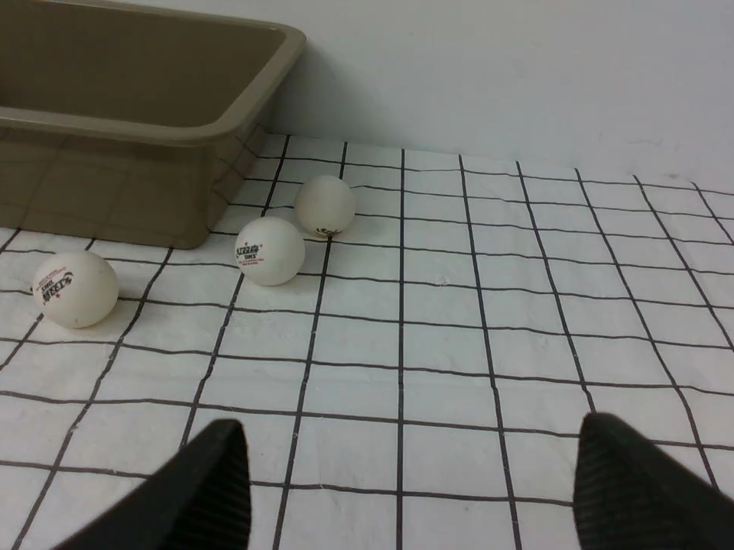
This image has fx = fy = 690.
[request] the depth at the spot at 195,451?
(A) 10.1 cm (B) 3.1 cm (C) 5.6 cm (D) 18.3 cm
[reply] (A) 10.1 cm
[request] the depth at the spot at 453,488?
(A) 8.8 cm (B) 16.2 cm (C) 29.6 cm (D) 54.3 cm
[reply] (C) 29.6 cm
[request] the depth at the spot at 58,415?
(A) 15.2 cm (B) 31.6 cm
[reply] (B) 31.6 cm
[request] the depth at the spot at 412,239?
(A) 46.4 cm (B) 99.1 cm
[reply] (A) 46.4 cm
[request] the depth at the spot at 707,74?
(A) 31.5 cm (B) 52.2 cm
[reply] (B) 52.2 cm
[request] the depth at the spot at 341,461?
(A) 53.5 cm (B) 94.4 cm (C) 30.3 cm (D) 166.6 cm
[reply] (C) 30.3 cm
